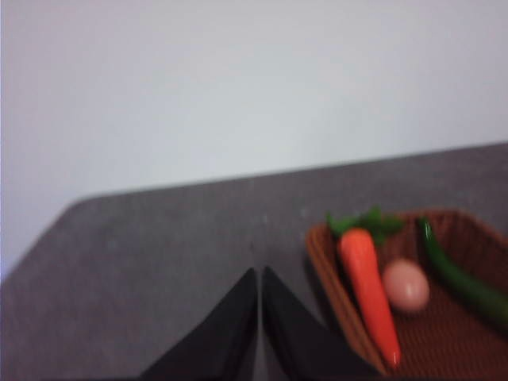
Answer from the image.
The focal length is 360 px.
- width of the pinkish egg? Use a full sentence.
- The breadth of the pinkish egg is about 42 millimetres.
